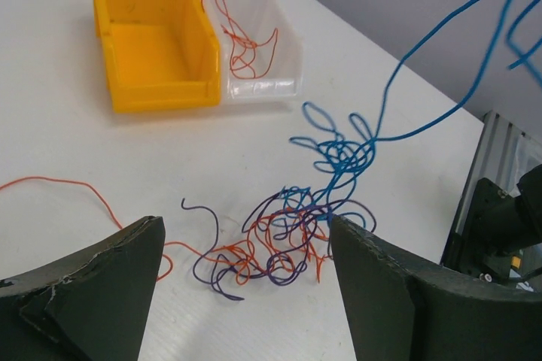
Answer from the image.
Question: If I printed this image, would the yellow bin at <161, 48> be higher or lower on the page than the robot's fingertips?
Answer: higher

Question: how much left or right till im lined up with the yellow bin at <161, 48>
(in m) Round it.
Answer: left by 0.12 metres

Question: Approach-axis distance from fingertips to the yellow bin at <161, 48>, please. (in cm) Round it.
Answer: approximately 34 centimetres

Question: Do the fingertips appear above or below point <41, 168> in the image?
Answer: below

